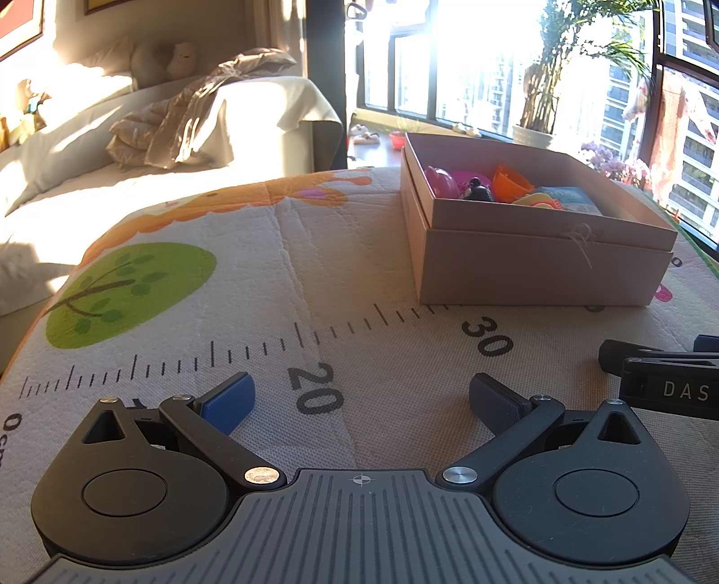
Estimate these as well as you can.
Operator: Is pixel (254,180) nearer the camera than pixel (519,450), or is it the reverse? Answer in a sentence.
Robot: It's pixel (519,450).
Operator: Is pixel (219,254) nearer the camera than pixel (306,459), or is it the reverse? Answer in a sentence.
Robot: It's pixel (306,459).
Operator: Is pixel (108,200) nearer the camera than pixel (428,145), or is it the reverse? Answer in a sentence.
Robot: It's pixel (428,145).
